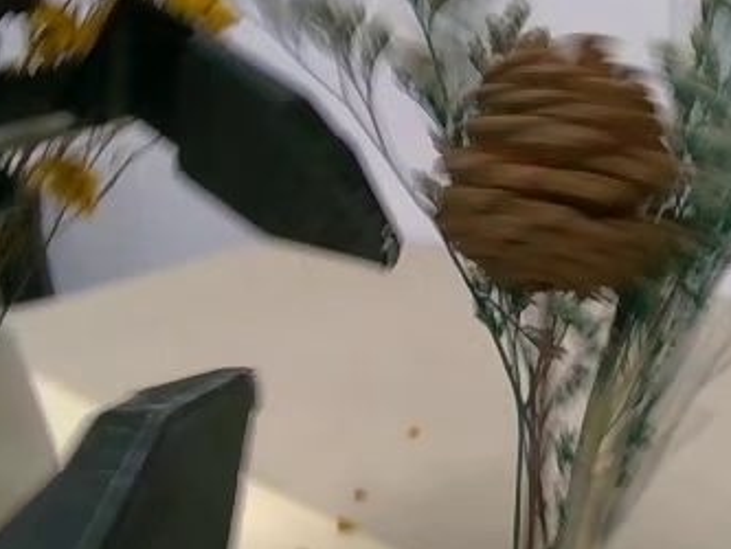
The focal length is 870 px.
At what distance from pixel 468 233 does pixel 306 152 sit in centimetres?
4.3

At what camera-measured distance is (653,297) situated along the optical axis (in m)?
0.128

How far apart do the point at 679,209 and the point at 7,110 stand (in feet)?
0.385

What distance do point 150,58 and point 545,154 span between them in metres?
0.095

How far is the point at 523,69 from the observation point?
118 mm

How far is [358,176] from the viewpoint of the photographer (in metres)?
0.152

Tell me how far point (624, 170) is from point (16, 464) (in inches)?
8.33

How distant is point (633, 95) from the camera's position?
11.6 cm

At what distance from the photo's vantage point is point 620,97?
11.5 centimetres

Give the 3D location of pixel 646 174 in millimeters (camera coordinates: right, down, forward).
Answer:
(37, -13, 110)

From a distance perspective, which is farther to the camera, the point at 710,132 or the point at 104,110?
the point at 104,110

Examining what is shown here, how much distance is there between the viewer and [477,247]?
0.122 metres

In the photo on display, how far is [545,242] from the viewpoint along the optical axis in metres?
0.113

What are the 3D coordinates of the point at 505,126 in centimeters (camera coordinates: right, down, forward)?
(1.9, -2.0, 11.5)

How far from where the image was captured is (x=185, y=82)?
17.0cm

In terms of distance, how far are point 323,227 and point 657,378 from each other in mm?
64

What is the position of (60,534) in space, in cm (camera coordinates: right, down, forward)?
(-2.3, 2.0, 6.7)

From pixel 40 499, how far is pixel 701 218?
91 millimetres

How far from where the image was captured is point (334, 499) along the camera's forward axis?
431 millimetres
